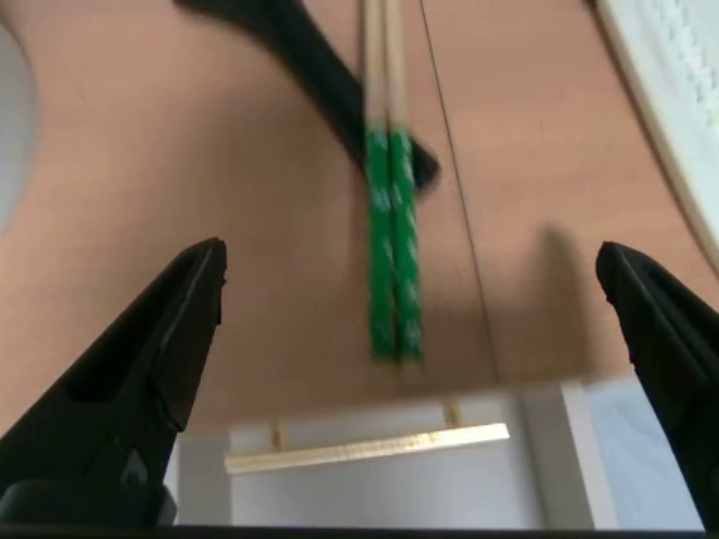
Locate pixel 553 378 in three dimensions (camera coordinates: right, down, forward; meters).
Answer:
(0.065, 0.036, 0.160)

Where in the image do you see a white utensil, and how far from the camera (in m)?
[710,150], 0.172 m

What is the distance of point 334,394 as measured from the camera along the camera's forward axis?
6.32 inches

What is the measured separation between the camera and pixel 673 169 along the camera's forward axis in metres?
0.17

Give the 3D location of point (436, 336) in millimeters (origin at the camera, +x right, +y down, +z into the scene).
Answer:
(26, 23, 166)

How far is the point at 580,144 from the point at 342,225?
0.10 meters

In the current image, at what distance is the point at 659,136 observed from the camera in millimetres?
176

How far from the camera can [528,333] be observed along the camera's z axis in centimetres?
16.4

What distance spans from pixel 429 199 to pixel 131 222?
0.362 ft

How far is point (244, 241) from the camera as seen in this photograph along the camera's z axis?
0.588 ft

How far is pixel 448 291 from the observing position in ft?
0.56

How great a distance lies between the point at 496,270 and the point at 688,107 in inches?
3.86

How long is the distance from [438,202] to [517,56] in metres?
0.07

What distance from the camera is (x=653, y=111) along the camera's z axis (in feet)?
0.58

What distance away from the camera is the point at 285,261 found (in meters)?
0.18
